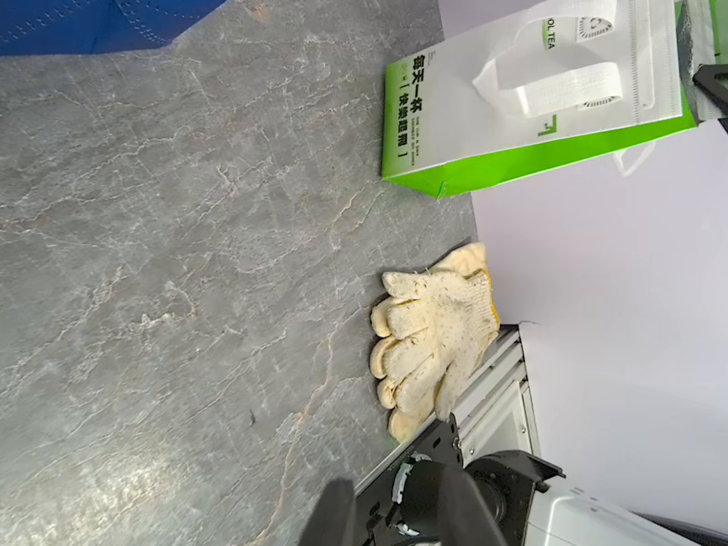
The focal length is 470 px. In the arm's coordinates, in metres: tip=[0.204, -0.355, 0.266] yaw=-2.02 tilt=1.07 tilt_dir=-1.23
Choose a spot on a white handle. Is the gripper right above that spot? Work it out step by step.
White handle: pixel (592, 83)
Where the gripper would land: (15, 407)
Error right in the picture ≈ 0.264 m
Error up in the picture ≈ 0.208 m
Picture right, in the arm's axes = (cos(yaw), sin(yaw)) = (cos(-2.02), sin(-2.02)) = (-0.434, -0.901)
Picture up, in the arm's axes = (-sin(yaw), cos(yaw)) = (0.901, -0.434)
Move = error right × picture right + error up × picture up = 0.264 × (-0.434, -0.901) + 0.208 × (0.901, -0.434) = (0.073, -0.328) m
New position = tip + move = (0.204, -0.355) + (0.073, -0.328) = (0.277, -0.683) m
Distance to move = √(0.073² + (-0.328)²) = 0.336 m
Lined up (within 0.02 m)? 0.336 ≥ 0.02, so no
